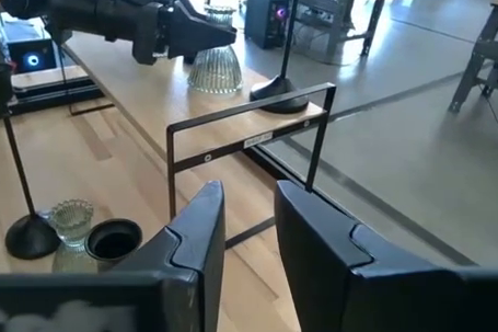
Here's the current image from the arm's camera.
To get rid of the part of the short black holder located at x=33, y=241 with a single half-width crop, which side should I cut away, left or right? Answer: left
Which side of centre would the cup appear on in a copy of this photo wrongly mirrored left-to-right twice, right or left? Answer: left
